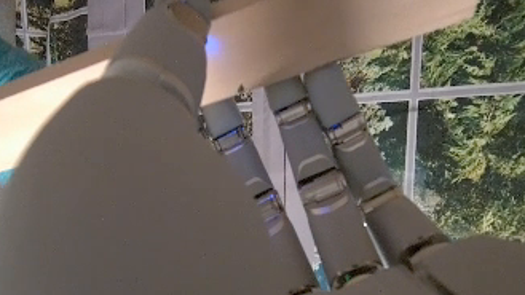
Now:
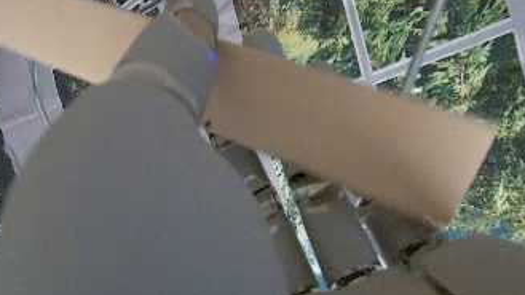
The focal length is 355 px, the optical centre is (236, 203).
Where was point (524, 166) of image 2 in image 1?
[513, 202]
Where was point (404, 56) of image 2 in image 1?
[449, 84]
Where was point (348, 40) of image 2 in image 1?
[408, 55]
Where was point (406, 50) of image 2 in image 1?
[452, 79]
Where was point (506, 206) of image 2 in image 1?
[489, 229]
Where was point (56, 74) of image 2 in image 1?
out of view
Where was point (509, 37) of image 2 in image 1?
out of view
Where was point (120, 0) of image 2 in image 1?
out of view
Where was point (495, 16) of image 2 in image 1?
out of view
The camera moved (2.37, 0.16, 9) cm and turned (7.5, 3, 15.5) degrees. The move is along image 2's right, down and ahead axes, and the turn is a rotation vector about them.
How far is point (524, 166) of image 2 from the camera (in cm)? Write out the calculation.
Match in image 1: (513, 202)
Lens distortion: small
Without the rotation = (513, 202) rotated by (-7.5, -3, -15.5) degrees = (479, 179)
Disparity in x = 479 - 524 = -45 px
Pixels from centre = 479 - 236 = 243 px
Depth = (focal length * move right - pixels from centre * move ahead) / disparity = (355 * 2.37 - 243 * 9) / (-45) = (841.35 - 2187) / (-45) = -1345.65 / (-45) = 29.9 cm
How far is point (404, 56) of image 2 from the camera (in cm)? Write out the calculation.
Match in image 1: (449, 84)
Lens distortion: small, but non-square pixels can throw off triangulation
Depth ≈ 33.6 cm
